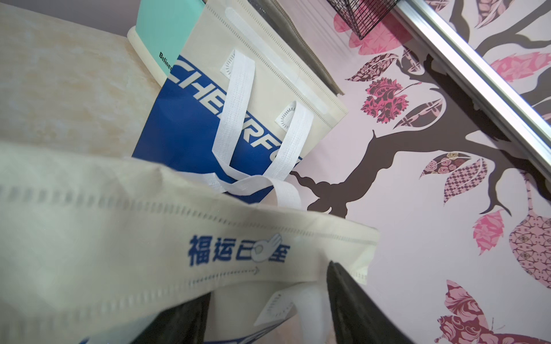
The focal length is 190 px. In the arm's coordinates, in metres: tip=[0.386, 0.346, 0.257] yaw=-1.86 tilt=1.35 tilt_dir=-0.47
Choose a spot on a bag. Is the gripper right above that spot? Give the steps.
Bag: pixel (92, 203)
Going straight down, the gripper lands at: (143, 339)
Offset right in the image ~ -0.075 m
Offset up in the image ~ -0.005 m (as if seen from straight overhead; perspective puts the point's pixel above the landing spot)
Image right, in the arm's axes = (cos(yaw), sin(yaw)) = (cos(-1.86), sin(-1.86)) = (-0.285, -0.958)
Image up, in the arm's axes = (-sin(yaw), cos(yaw)) = (0.958, -0.285)
Move = offset right * image right + offset up * image up = -0.075 * (-0.285, -0.958) + (-0.005) * (0.958, -0.285) = (0.017, 0.073) m
Goal = tip + move = (0.386, 0.346) + (0.017, 0.073) = (0.403, 0.419) m
Length of the move = sqrt(0.017**2 + 0.073**2) = 0.075 m
Lined up (within 0.02 m)? 0.075 >= 0.02, so no
